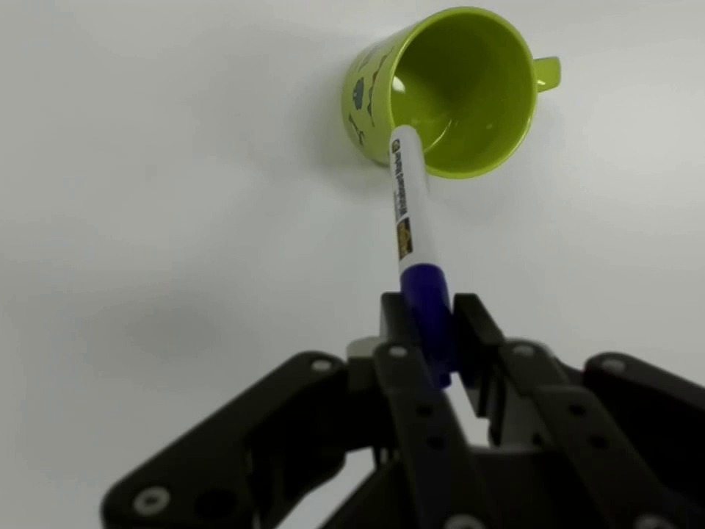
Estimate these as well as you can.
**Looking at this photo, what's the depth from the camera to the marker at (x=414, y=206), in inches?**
7.9 in.

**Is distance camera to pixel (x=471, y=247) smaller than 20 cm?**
No.

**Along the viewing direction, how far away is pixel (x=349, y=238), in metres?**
0.372 m.

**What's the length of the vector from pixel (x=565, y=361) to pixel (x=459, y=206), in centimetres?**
16.5 cm.

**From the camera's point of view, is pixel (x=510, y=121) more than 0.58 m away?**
No.

